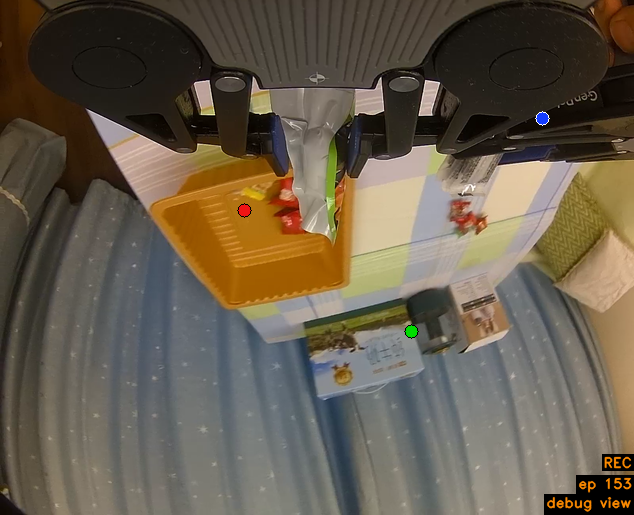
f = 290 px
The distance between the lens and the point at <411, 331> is 71.4 centimeters.
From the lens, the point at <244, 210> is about 39.8 centimeters away.
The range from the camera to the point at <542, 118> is 8.9 centimeters.
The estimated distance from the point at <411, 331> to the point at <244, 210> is 53.8 centimeters.
